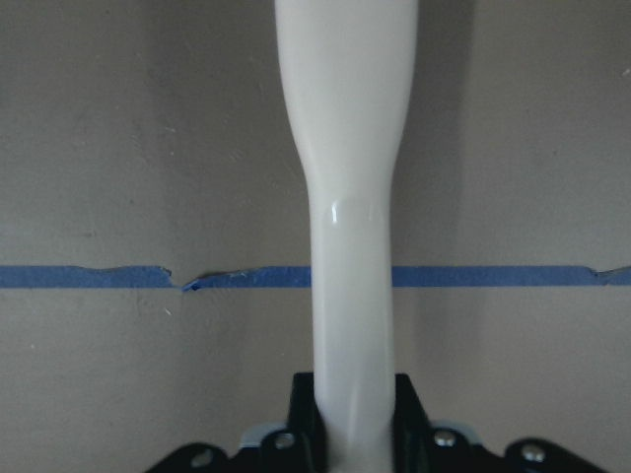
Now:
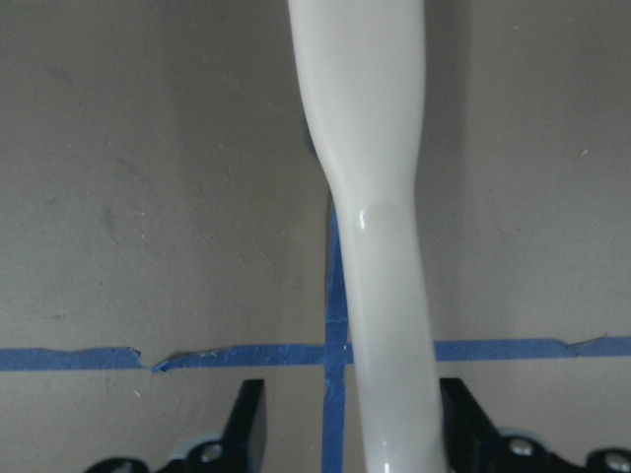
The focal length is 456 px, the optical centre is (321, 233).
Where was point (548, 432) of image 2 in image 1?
[572, 359]
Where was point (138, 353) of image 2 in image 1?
[169, 272]
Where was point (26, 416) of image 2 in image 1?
[60, 333]
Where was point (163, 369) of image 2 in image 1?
[193, 288]
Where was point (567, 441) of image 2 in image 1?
[590, 370]
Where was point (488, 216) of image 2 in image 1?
[523, 138]
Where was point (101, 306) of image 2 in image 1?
[131, 225]
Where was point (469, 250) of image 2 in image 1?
[502, 173]
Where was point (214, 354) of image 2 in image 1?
[244, 274]
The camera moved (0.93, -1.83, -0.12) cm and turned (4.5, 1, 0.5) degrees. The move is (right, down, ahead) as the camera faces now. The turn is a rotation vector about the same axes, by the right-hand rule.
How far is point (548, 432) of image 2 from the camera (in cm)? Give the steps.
Same point in image 1: (572, 359)
Lens distortion: small
Without the rotation = (572, 359) rotated by (-4.5, -1, -0.5) degrees = (569, 395)
Shift in y = 395 − 432 = -37 px
Pixels from centre = 395 − 233 = 162 px
Depth = (focal length × move down − pixels from centre × move ahead) / shift = (456 × (-1.83) − 162 × (-0.12)) / (-37) = (-834.48 − (-19.44)) / (-37) = -815.04 / (-37) = 22.0 cm
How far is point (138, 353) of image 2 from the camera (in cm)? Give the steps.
Same point in image 1: (169, 272)
Lens distortion: small
Without the rotation = (169, 272) rotated by (-4.5, -1, -0.5) degrees = (159, 310)
Shift in y = 310 − 353 = -43 px
Pixels from centre = 310 − 233 = 77 px
Depth = (focal length × move down − pixels from centre × move ahead) / shift = (456 × (-1.83) − 77 × (-0.12)) / (-43) = (-834.48 − (-9.24)) / (-43) = -825.24 / (-43) = 19.2 cm
